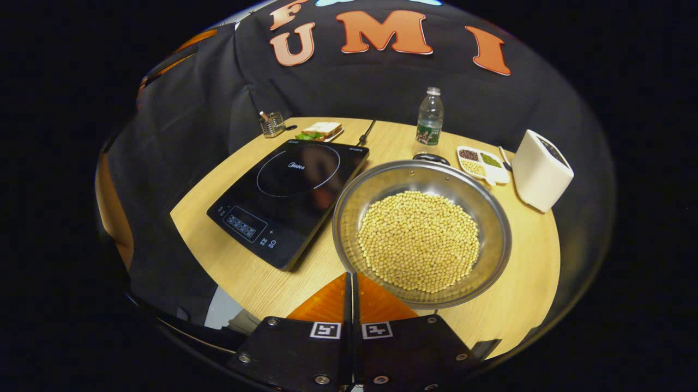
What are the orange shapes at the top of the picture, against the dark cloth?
Large letters
What distance separates the black induction cooktop at pixel column 289, row 198 from the camera?
Estimated at 26 cm.
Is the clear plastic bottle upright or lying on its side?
The bottle is standing upright.
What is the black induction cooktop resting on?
The cooktop is resting on the wooden table.
